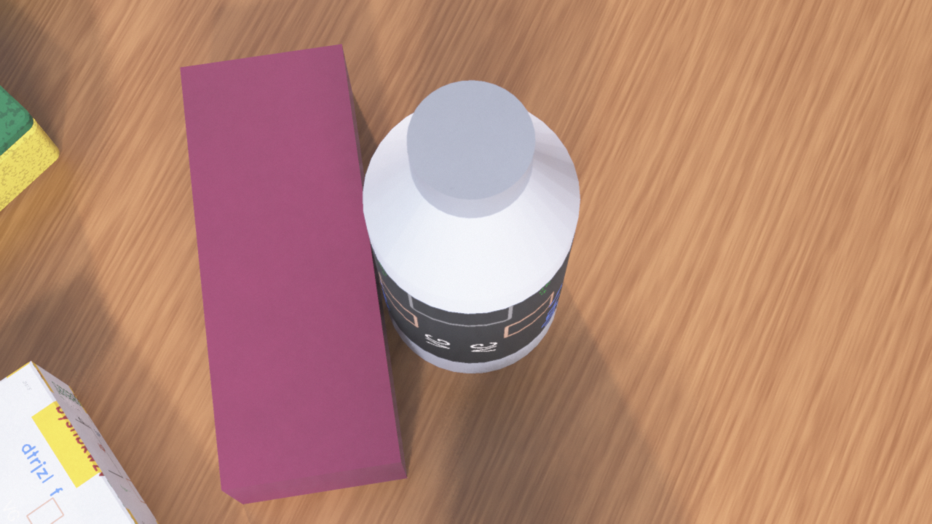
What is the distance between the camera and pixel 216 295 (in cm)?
37.3

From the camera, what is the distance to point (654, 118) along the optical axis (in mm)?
427

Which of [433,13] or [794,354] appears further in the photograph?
[433,13]

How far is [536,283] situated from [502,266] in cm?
1.5

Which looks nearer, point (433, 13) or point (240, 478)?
point (240, 478)

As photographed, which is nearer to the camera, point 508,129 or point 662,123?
point 508,129

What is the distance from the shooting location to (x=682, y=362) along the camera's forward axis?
402 mm

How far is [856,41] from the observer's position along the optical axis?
0.436m

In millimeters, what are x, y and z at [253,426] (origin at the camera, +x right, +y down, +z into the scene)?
(-62, 47, 362)

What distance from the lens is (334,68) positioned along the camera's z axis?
395 millimetres

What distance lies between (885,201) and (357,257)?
178mm

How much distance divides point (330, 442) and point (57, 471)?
7.7cm

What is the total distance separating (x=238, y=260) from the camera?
377 millimetres

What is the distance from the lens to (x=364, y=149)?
425mm

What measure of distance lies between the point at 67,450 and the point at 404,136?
13.5cm

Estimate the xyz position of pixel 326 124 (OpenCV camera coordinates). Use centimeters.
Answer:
(-4.3, -4.3, 39.0)

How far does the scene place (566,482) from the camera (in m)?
0.391
